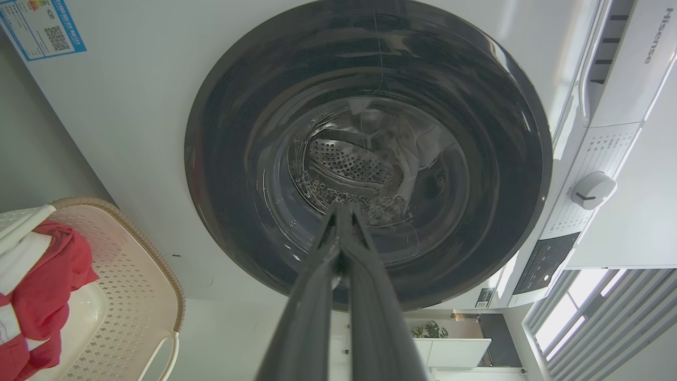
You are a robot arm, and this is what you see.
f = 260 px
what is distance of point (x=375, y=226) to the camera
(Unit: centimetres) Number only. 44.9
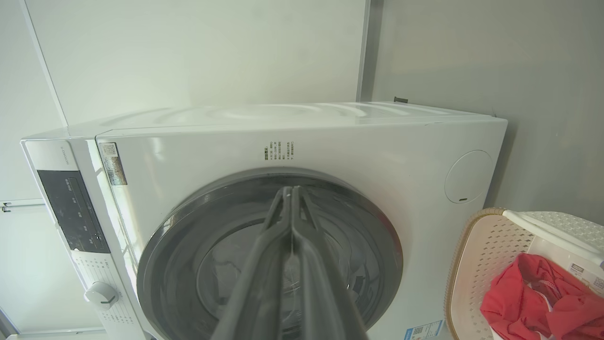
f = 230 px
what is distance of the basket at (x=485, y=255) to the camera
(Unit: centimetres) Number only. 41.0
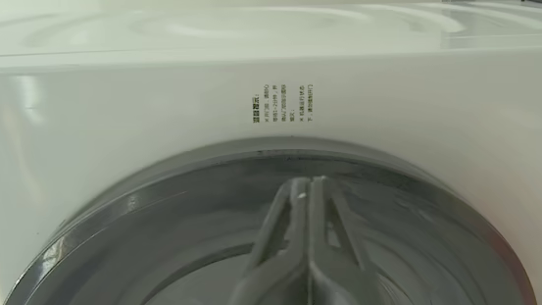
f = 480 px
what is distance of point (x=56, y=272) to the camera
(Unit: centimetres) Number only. 39.4
